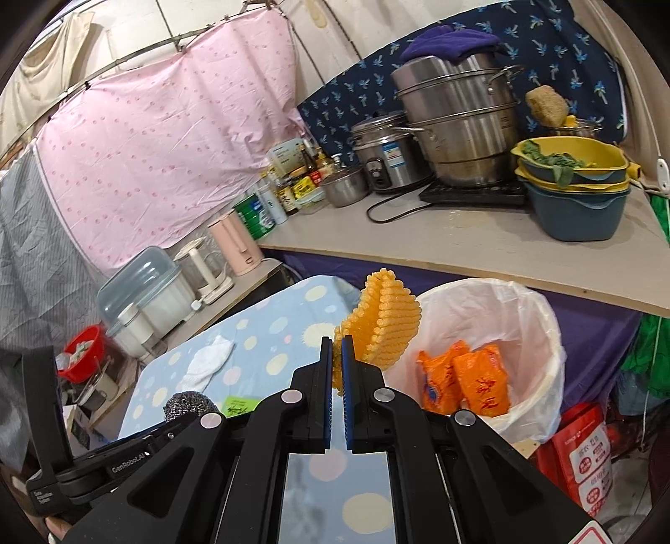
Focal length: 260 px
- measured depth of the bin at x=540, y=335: 0.257 meters
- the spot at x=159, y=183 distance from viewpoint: 0.855 meters
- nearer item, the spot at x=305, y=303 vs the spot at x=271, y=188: the spot at x=305, y=303
